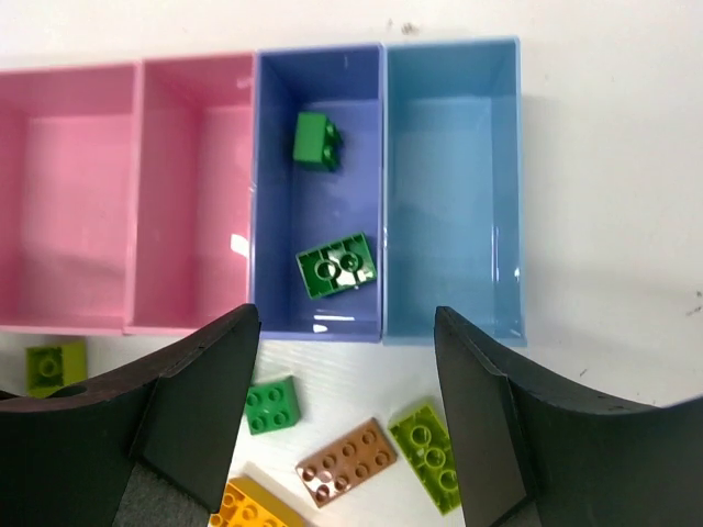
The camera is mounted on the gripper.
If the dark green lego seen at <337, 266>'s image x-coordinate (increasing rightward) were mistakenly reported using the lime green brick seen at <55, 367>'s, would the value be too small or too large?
too small
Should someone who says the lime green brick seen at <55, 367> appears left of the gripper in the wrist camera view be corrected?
no
